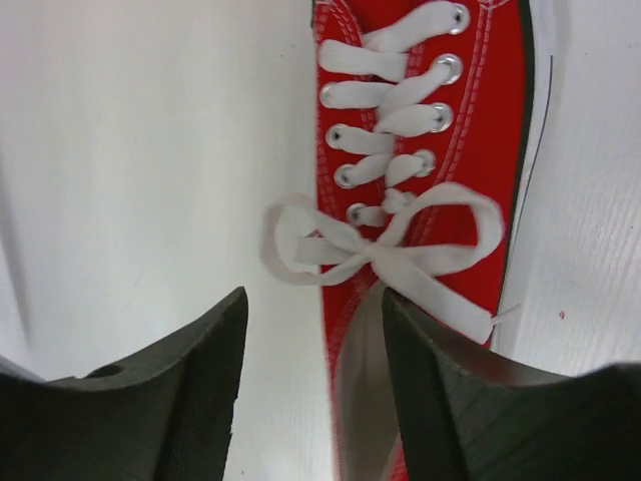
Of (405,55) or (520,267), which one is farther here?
(520,267)

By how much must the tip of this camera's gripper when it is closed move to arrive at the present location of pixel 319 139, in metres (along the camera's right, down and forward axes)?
(0.002, -0.061, 0.006)

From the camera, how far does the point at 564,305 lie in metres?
0.17

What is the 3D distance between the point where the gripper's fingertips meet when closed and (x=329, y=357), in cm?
3.2

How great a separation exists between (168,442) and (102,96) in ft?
0.92

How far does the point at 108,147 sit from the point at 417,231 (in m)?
0.25

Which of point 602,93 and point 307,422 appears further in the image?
point 307,422

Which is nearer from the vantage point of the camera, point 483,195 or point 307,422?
point 483,195

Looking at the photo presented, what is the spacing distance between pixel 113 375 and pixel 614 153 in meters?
0.18

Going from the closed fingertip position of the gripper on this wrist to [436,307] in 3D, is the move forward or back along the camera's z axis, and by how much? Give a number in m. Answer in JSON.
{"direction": "back", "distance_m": 0.023}

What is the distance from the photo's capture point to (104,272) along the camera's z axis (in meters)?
0.32

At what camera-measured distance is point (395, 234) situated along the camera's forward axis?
0.458 feet

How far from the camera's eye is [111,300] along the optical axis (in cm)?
32.8

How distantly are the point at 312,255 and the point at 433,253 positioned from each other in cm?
4.7

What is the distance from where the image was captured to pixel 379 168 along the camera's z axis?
0.490 ft

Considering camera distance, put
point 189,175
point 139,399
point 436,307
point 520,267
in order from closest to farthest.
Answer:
point 139,399 < point 436,307 < point 520,267 < point 189,175

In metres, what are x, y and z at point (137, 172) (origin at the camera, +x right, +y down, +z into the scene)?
(-0.129, -0.049, 0.278)

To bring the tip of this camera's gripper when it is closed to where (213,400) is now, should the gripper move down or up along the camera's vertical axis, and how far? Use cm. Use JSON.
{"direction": "down", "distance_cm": 2.0}

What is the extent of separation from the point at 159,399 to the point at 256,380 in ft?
0.70

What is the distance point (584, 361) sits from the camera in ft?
0.56

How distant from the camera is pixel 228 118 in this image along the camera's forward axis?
231mm

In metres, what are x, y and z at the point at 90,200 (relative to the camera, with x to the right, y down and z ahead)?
(-0.182, -0.032, 0.311)

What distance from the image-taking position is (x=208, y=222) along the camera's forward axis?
10.13 inches

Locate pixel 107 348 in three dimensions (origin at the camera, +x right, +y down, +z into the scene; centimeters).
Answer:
(-18.9, 9.6, 34.8)

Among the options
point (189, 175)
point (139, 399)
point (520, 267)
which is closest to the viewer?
point (139, 399)

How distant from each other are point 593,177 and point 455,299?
85 millimetres

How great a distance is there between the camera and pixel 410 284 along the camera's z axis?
0.416 ft
